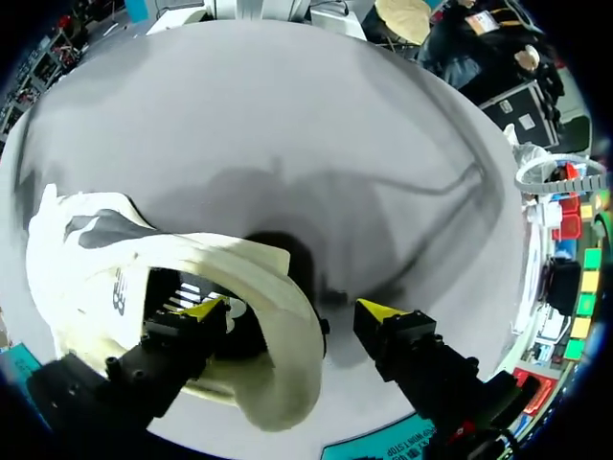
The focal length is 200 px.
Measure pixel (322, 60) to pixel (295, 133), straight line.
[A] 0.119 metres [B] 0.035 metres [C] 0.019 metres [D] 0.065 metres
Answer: [A]
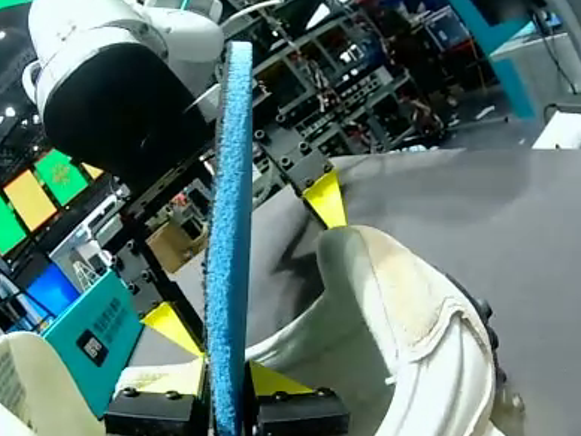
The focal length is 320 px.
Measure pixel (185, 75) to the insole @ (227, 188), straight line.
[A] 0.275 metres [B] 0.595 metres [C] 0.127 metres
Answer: [A]
